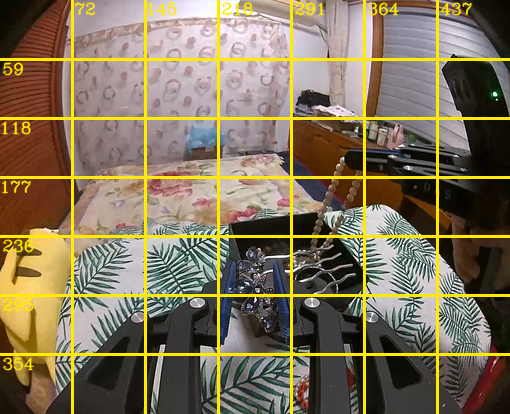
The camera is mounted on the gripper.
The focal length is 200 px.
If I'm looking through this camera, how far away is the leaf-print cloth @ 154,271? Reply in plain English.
It's about 23.1 centimeters away.
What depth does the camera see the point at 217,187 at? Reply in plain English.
101.3 centimeters or so.
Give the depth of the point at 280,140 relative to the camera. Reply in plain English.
Somewhere near 217.2 centimeters.
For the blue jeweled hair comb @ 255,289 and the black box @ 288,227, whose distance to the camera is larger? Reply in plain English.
The black box is the more distant one.
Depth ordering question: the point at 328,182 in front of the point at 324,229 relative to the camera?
nope
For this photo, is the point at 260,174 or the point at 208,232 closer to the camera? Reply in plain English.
The point at 208,232 is closest.
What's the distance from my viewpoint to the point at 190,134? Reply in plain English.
I'd estimate 177.6 centimeters.
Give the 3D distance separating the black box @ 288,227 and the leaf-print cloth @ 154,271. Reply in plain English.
Straight line: 19.3 centimeters.
